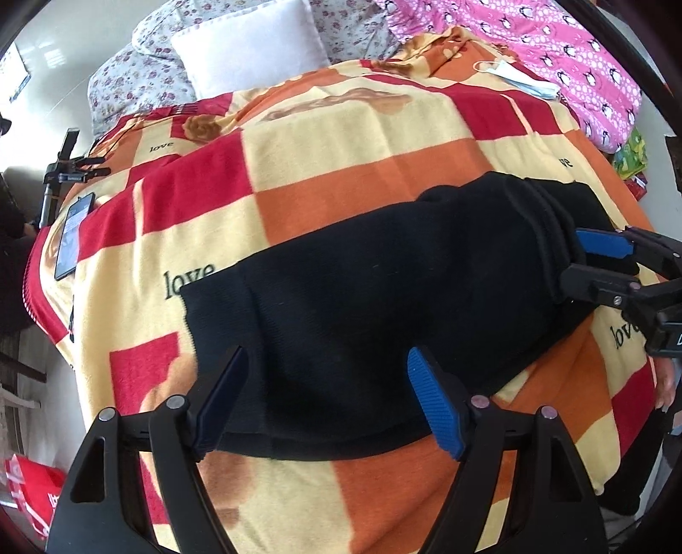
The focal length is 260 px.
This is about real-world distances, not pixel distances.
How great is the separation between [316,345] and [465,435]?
0.10 meters

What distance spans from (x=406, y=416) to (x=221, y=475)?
0.424ft

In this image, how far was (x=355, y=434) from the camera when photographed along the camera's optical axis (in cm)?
12.6

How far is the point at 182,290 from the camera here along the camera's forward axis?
0.17 meters

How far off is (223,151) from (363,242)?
16.5 centimetres

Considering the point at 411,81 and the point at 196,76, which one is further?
the point at 196,76

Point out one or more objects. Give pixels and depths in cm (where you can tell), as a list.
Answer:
- checked blanket (341, 179): 22.6 cm
- phone (73, 235)
- white pillow (252, 47)
- pink penguin quilt (554, 56)

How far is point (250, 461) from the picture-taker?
5.33 inches

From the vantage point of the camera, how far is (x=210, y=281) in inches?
6.64

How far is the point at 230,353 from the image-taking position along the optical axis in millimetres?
103

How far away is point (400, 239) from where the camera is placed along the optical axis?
166 mm

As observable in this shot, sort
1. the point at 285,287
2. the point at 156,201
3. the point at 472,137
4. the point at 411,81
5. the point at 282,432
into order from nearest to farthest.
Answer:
the point at 282,432 < the point at 285,287 < the point at 156,201 < the point at 472,137 < the point at 411,81

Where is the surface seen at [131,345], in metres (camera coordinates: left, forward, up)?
(0.173, 0.180, -0.059)

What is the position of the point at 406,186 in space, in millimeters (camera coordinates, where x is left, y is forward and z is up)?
(-73, 225, 85)

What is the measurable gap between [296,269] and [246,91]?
0.58 metres

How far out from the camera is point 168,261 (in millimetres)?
208

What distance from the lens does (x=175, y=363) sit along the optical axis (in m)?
0.17

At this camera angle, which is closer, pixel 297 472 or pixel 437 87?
pixel 297 472
